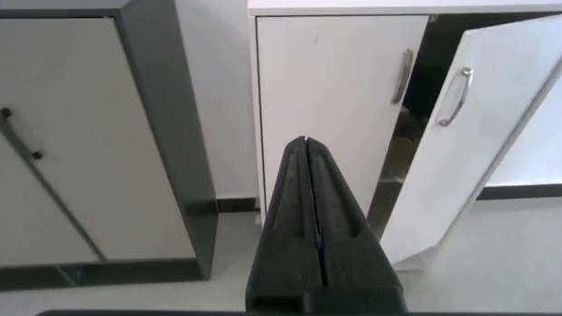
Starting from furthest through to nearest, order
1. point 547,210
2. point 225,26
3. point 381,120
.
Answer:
point 547,210 → point 225,26 → point 381,120

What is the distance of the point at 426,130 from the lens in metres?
0.586

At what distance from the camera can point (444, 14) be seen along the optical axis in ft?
1.457

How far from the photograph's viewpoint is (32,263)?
2.761 feet

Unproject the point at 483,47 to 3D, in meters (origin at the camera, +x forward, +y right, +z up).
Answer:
(0.479, 0.324, 0.177)

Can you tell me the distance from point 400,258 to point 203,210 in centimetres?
64.0

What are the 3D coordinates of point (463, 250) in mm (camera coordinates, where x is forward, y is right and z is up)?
(1056, 650, -331)

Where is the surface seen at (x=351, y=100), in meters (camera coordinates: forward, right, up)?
(0.528, 0.124, 0.100)

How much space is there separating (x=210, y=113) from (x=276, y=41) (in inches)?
18.99

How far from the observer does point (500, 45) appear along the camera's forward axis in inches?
18.88

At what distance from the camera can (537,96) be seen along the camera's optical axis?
21.83 inches

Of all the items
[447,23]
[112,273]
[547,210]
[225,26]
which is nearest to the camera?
[447,23]

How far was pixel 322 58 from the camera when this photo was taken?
1.543 feet

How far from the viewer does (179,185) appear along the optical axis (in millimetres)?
670

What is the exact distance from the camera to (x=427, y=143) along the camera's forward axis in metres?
0.613

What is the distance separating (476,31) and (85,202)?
82.7 centimetres

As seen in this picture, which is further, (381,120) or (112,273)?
(112,273)

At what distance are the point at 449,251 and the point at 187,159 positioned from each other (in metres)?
0.945

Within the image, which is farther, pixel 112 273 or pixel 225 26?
pixel 112 273

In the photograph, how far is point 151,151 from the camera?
56.9 centimetres

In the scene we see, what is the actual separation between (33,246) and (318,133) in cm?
80.6

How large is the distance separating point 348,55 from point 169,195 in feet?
1.534

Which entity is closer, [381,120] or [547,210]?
[381,120]
